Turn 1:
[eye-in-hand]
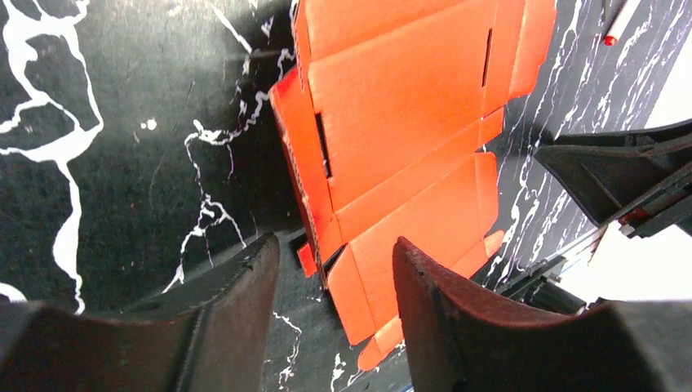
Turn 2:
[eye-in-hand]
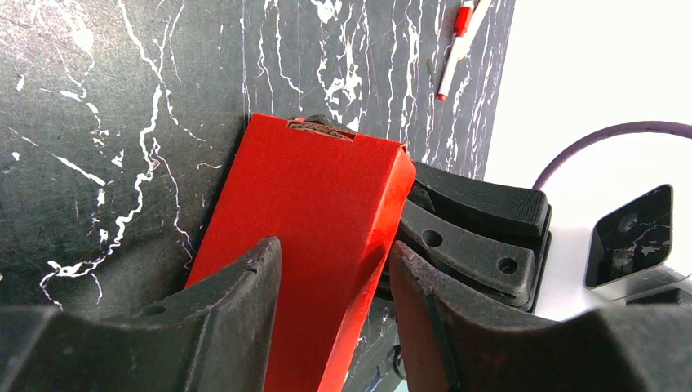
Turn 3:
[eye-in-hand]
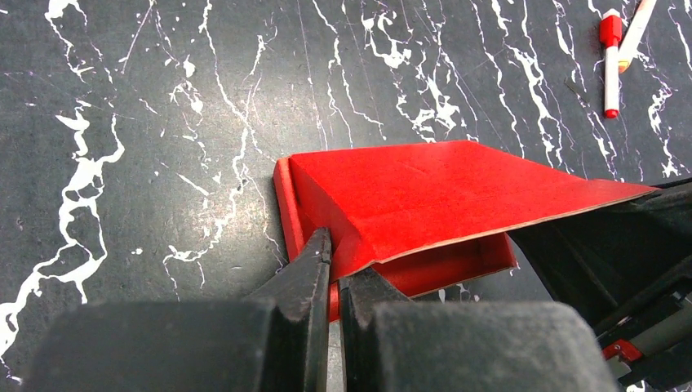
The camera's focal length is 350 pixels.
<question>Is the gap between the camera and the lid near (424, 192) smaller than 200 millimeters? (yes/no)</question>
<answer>yes</answer>
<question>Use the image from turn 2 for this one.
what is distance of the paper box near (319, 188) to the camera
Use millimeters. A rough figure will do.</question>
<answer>150 millimeters</answer>
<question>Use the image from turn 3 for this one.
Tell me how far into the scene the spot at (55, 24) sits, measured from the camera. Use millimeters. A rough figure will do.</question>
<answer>175 millimeters</answer>
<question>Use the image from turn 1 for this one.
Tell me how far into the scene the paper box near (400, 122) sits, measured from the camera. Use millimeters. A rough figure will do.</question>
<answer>181 millimeters</answer>
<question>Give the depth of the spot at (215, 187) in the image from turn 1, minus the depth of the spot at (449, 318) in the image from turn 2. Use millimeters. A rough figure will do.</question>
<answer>67 millimeters</answer>
